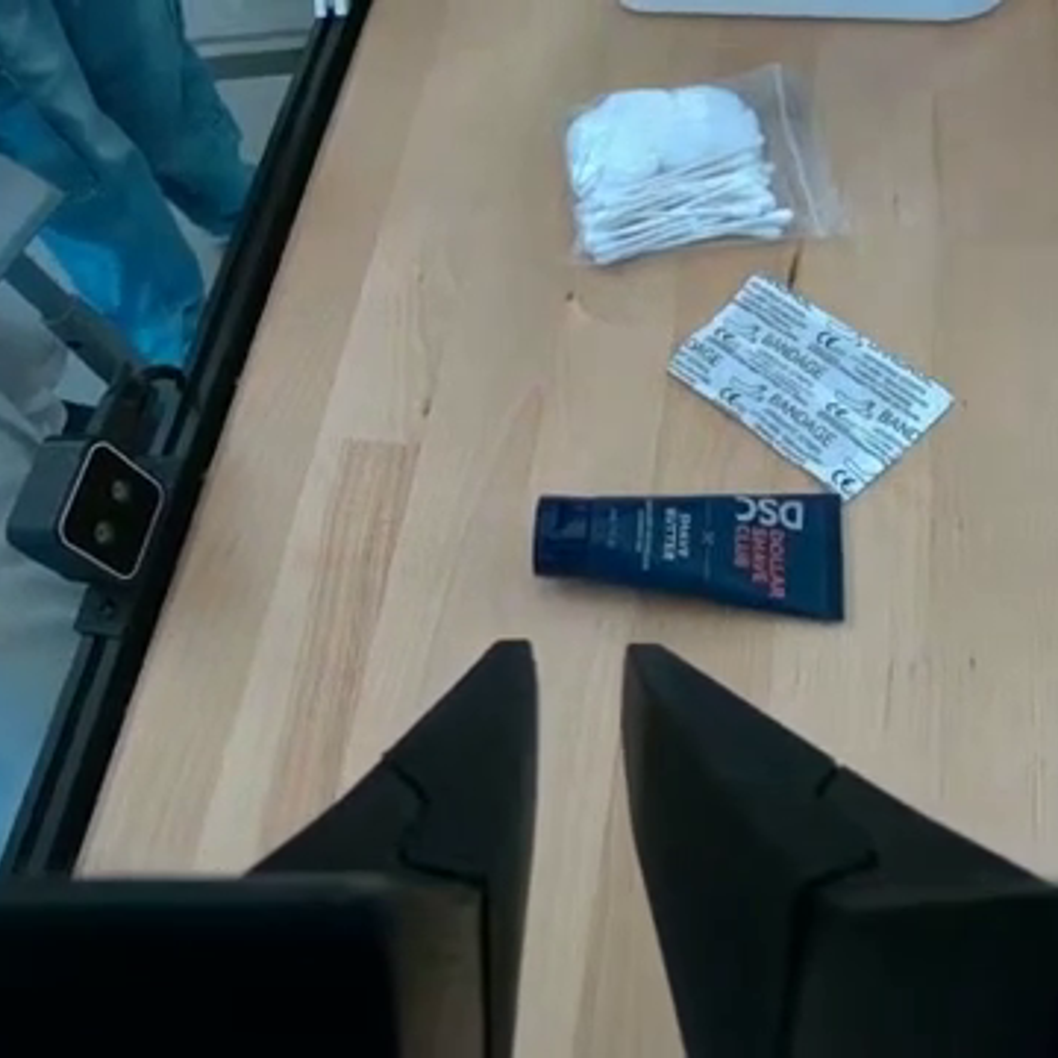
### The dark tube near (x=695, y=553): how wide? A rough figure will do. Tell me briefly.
0.03 m wide.

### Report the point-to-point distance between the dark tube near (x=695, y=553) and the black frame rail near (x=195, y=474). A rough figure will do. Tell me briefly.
Somewhere around 0.22 m.

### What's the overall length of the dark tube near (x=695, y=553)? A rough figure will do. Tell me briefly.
0.10 m.

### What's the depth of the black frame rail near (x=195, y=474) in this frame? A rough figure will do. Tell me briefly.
The black frame rail near (x=195, y=474) sits about 0.41 m away.

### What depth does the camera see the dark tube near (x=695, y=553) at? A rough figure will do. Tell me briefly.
The camera is 0.31 m from the dark tube near (x=695, y=553).

